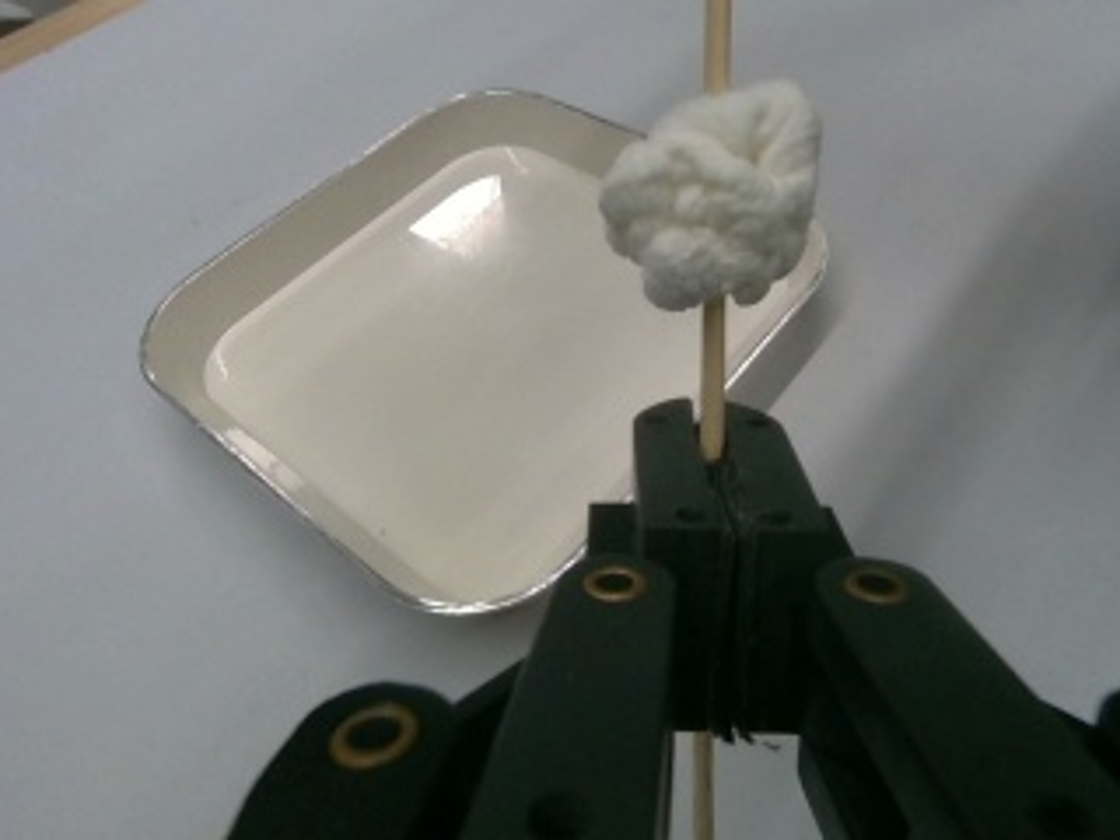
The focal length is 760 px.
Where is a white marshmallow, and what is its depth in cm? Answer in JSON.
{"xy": [705, 201], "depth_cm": 8.6}
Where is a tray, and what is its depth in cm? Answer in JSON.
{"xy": [407, 404], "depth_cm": 20.3}
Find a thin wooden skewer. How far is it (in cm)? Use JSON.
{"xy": [715, 351], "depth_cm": 9.8}
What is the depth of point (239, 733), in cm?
15.8
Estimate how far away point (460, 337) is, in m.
0.22
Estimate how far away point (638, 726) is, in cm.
5.5
